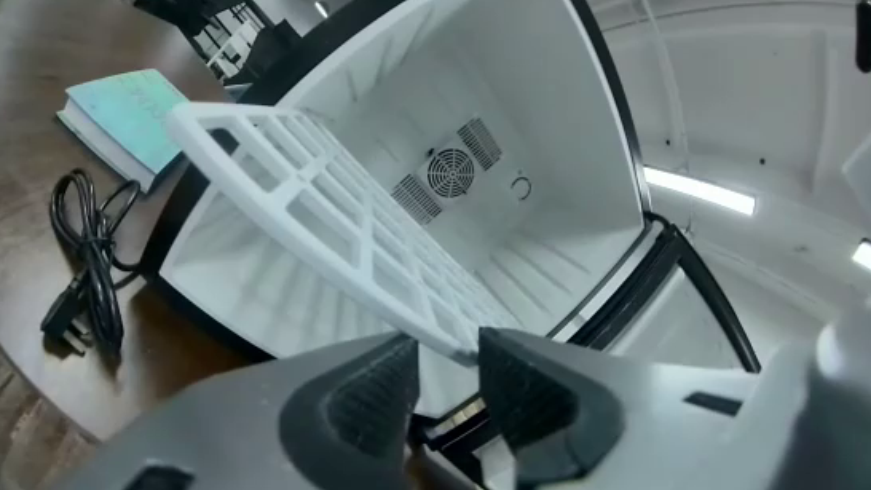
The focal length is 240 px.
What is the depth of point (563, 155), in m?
0.340
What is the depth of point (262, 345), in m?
0.174
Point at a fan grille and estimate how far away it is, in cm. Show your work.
Position in the image: (450, 168)
Opposite edges: (451, 149), (451, 198)
Apparent span = 198 - 149 = 49 px
Physical span ≈ 8.1 cm
Distance = focal length * physical span / apparent span = 240 * 8.1 / 49 = 39.7 cm
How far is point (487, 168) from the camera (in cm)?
40.9
